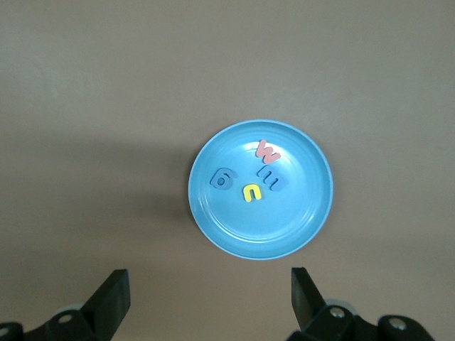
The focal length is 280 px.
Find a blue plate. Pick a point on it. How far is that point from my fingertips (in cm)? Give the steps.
Where the fingertips would meet: pixel (210, 271), depth ≈ 16.4 cm
Blue plate: pixel (261, 184), depth ≈ 39.3 cm
Ahead = object depth - fingertip depth = 39.3 - 16.4 = 22.9 cm
Right of the fingertips ≈ 5.7 cm
Down from the fingertips ≈ -4.2 cm
Straight-line distance = sqrt(ahead^2 + right^2 + down^2) = sqrt(22.9^2 + 5.7^2 + (-4.2)^2) = 24.0 cm
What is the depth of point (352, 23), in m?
0.363
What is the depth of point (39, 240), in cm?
42.3
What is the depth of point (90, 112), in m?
0.391
